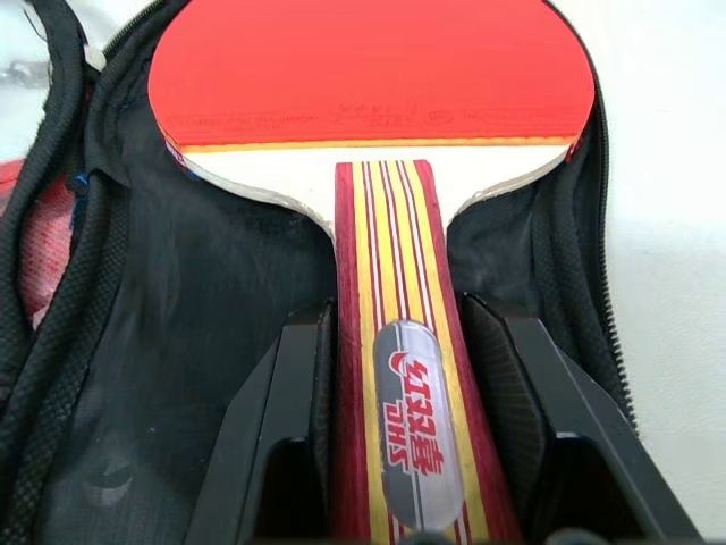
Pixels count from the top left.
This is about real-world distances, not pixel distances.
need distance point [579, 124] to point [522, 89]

1.9 cm

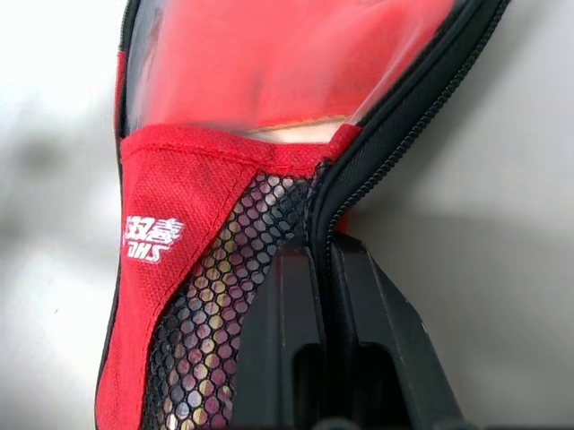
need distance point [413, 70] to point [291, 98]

5.1 cm

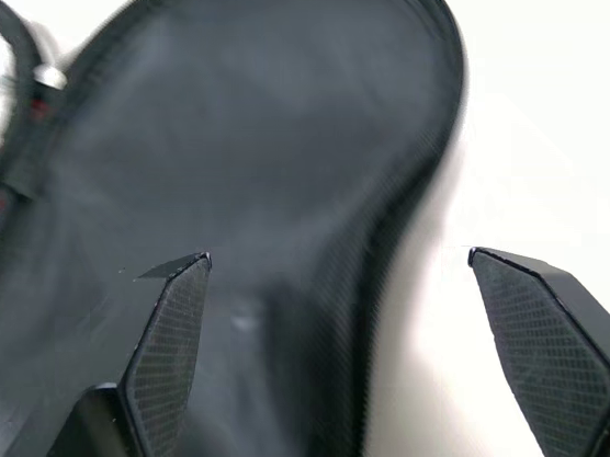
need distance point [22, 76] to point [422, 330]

20.9 cm

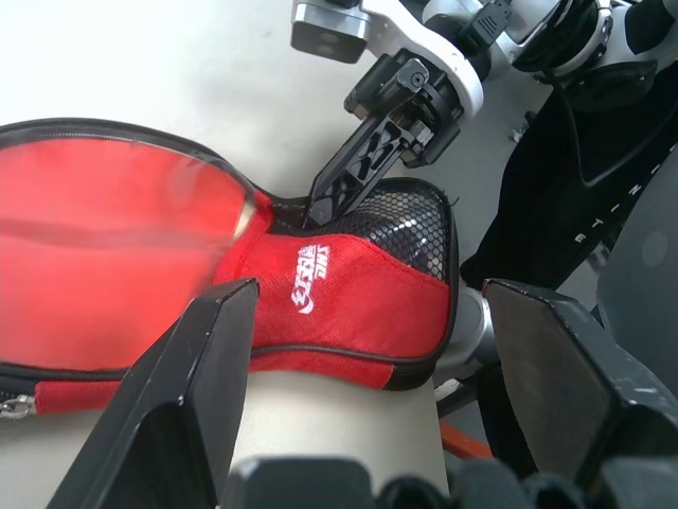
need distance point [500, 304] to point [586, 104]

31.7 cm

